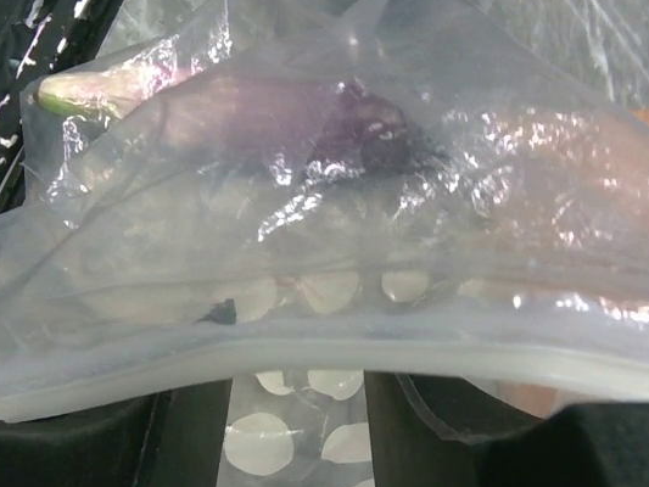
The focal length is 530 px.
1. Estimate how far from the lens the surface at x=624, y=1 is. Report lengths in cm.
About 36.3 cm.
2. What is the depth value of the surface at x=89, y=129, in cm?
About 19.1 cm.
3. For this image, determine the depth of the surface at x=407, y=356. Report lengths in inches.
About 4.1 in.
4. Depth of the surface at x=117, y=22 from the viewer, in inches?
About 8.4 in.
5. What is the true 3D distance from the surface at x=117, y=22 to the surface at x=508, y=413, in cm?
About 20.9 cm.
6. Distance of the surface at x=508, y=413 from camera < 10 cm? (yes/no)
Yes.
